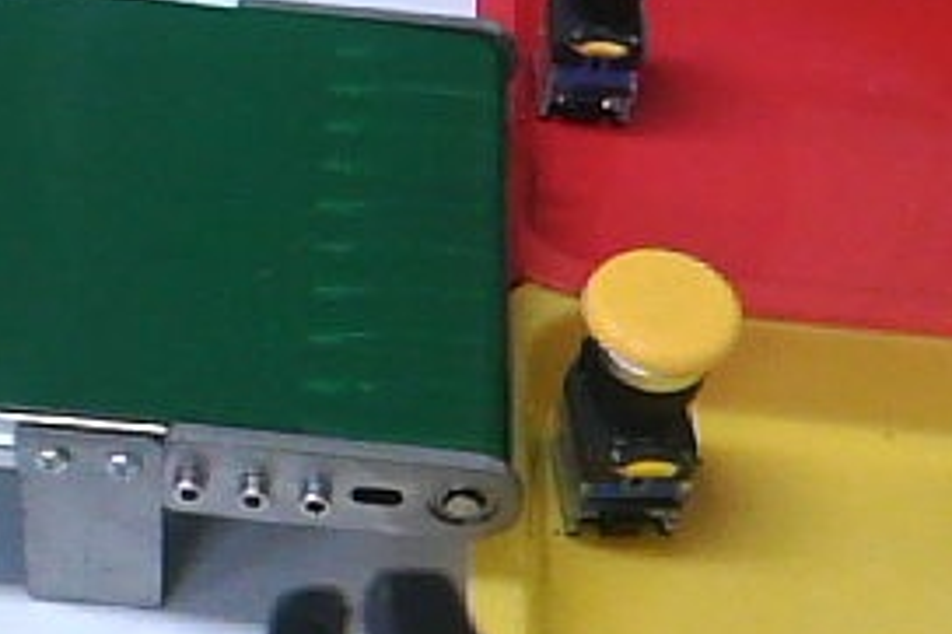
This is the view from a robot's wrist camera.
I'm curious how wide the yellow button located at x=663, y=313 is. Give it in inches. 1.4 in
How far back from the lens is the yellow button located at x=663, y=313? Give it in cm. 40.9 cm
